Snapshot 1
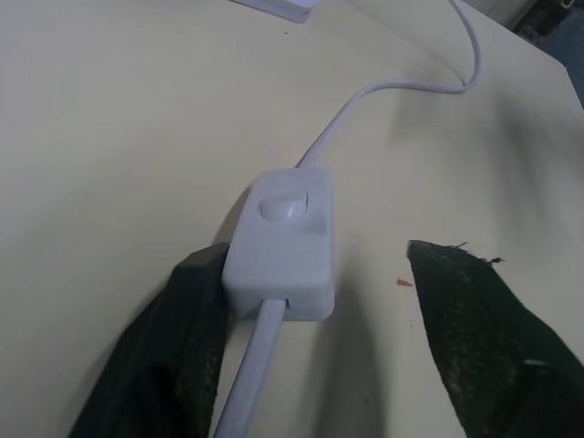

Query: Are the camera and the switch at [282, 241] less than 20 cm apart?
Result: yes
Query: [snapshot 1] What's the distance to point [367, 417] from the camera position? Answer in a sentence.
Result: From where the picture was taken, point [367, 417] is about 9.7 cm away.
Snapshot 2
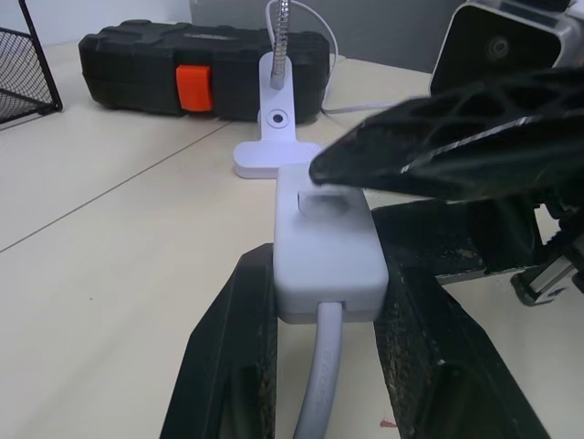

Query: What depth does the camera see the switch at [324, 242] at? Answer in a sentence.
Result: By my estimate, the switch at [324, 242] is 8.1 cm from the camera.
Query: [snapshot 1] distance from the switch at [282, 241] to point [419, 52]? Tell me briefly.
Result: Straight-line distance, the switch at [282, 241] to point [419, 52]: 26.9 cm.
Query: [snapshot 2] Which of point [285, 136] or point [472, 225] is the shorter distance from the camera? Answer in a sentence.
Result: For point [285, 136] versus point [472, 225], closer to the camera is point [472, 225].
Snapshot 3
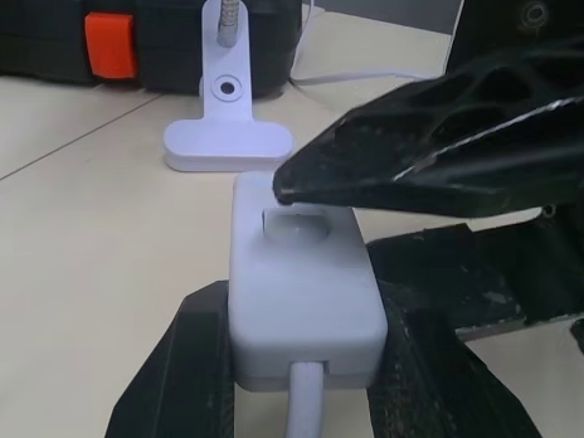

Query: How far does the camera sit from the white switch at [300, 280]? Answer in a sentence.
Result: The z-distance from the camera to the white switch at [300, 280] is 8.2 cm.
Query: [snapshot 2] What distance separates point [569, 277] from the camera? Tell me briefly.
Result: Point [569, 277] appears at a camera distance of 11.6 cm.
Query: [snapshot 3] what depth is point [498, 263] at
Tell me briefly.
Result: Point [498, 263] has a depth from the camera of 12.7 cm.
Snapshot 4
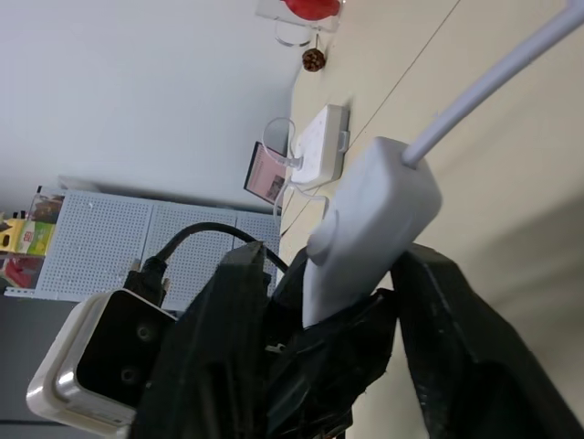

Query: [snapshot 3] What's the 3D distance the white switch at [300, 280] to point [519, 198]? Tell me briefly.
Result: The white switch at [300, 280] and point [519, 198] are 3.5 cm apart.
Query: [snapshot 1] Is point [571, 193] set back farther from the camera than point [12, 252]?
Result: yes
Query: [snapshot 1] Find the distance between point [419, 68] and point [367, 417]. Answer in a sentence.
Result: A string stretched from point [419, 68] to point [367, 417] would measure 25.3 cm.
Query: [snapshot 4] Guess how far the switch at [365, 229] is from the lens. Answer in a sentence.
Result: The z-distance from the camera to the switch at [365, 229] is 7.5 cm.
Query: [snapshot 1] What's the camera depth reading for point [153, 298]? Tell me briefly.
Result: The distance from the camera to point [153, 298] is 9.2 cm.
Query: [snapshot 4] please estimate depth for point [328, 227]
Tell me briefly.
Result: The distance from the camera to point [328, 227] is 8.7 cm.
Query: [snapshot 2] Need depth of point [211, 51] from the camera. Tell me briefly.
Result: The z-distance from the camera to point [211, 51] is 33.1 cm.
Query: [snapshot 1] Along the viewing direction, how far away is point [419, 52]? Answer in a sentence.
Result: Seen from the camera, point [419, 52] lies at a depth of 29.1 cm.
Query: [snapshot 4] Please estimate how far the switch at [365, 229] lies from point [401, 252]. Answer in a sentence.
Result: The distance separating the switch at [365, 229] and point [401, 252] is roughly 1.1 cm.
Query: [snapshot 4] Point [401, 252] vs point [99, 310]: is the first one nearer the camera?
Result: yes
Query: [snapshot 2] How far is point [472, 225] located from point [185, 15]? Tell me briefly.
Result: Point [472, 225] and point [185, 15] sit about 82.2 cm from each other.
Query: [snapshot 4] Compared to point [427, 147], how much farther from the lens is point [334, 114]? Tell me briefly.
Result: Depth-wise, point [334, 114] exceeds point [427, 147] by 32.9 cm.
